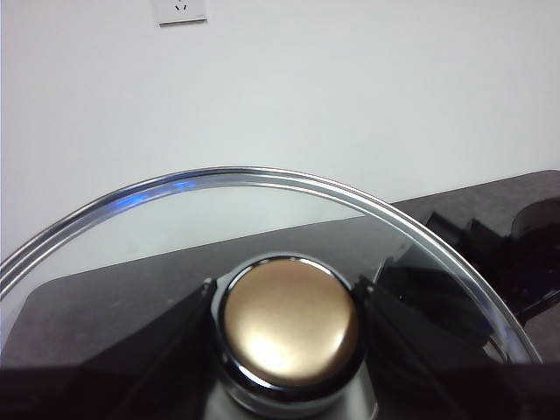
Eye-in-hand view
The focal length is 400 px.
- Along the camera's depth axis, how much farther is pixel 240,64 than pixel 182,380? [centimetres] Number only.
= 68
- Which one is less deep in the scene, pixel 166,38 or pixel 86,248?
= pixel 166,38
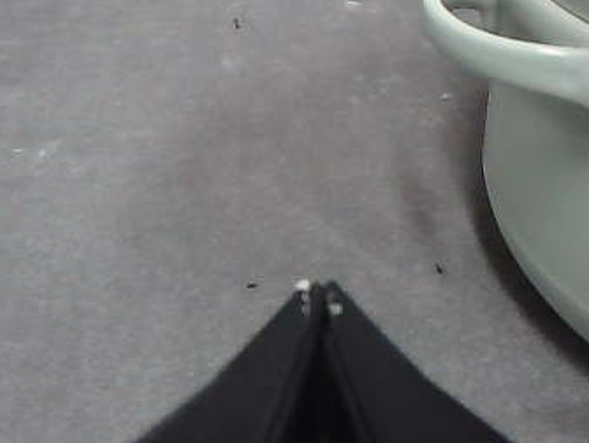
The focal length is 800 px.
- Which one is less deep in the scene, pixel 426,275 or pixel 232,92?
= pixel 426,275
